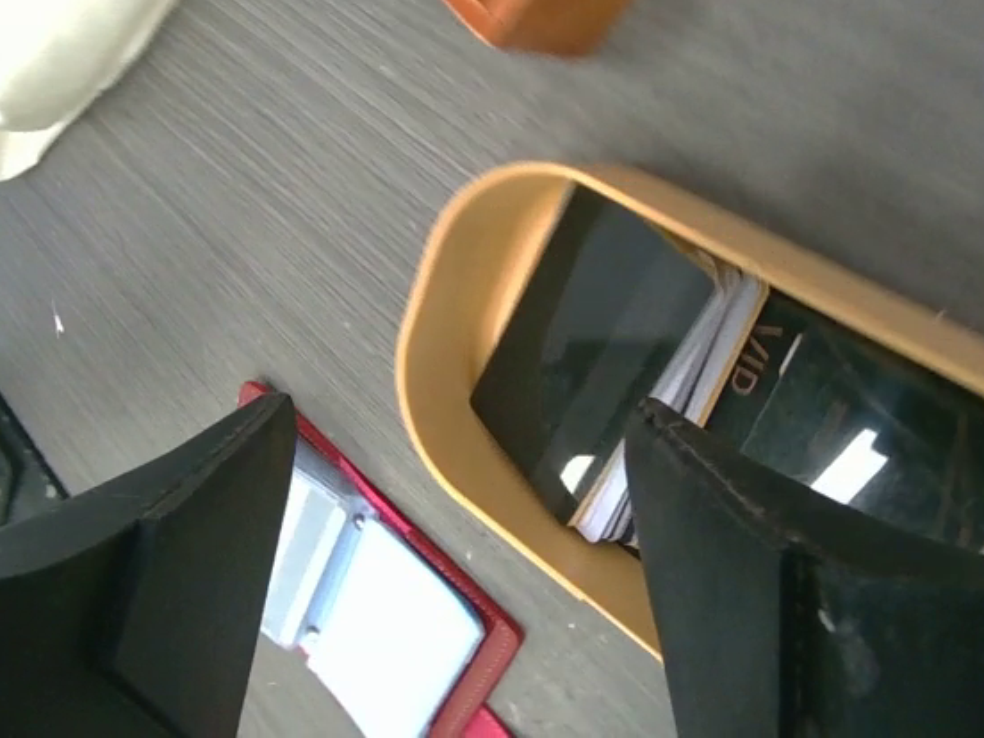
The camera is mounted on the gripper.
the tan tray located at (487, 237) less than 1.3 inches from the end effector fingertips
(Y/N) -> N
